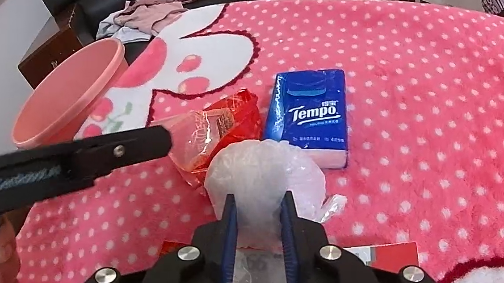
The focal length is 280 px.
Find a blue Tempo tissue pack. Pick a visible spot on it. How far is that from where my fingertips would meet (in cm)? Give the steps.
Where the fingertips would meet: pixel (260, 206), depth ≈ 12.9 cm
Blue Tempo tissue pack: pixel (307, 108), depth ≈ 17.8 cm
Forward = object depth - fingertip depth = 17.8 - 12.9 = 4.9 cm
Right of the fingertips ≈ 3.1 cm
Down from the fingertips ≈ -5.0 cm
Straight-line distance = sqrt(forward^2 + right^2 + down^2) = sqrt(4.9^2 + 3.1^2 + (-5.0)^2) = 7.7 cm
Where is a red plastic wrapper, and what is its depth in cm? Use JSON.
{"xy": [233, 118], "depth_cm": 19.8}
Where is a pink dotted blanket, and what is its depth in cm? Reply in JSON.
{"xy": [471, 155], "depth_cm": 14.9}
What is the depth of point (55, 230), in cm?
19.3
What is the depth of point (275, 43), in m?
0.286
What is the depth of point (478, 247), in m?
0.111
